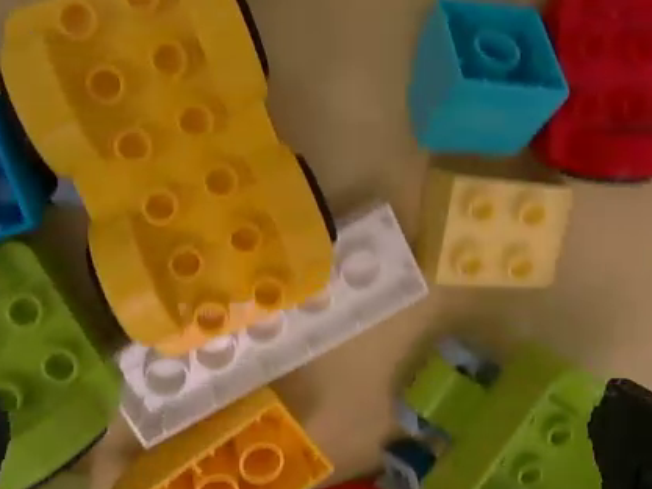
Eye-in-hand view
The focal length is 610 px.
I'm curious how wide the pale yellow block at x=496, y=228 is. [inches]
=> Approx. 1.8 in.
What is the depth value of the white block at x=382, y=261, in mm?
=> Approx. 182 mm.
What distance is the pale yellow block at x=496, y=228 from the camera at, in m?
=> Approx. 0.182 m.
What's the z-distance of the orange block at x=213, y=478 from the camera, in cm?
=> Approx. 17.8 cm.
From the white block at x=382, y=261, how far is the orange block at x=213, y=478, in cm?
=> Approx. 8.1 cm.
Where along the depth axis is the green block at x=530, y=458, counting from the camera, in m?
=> Approx. 0.201 m.
